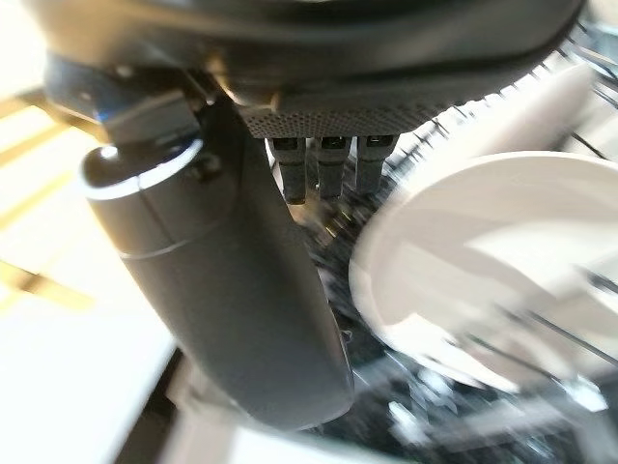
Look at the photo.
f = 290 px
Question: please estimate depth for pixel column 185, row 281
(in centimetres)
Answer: 6.1 cm.

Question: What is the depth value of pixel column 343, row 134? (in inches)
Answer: 3.3 in.

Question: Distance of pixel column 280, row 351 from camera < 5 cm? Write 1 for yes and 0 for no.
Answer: 0

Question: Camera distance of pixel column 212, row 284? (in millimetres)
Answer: 62 mm.

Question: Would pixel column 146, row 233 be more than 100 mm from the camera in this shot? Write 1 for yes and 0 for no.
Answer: 0

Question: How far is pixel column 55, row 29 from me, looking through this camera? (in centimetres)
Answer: 3.8 cm.

